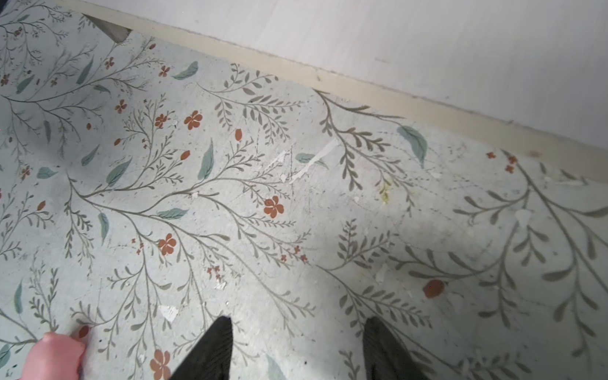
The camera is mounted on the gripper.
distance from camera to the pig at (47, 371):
0.161 m.
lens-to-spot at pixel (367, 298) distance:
0.139 m.
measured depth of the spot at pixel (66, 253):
0.211 m.
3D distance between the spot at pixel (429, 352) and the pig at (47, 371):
0.238 m.
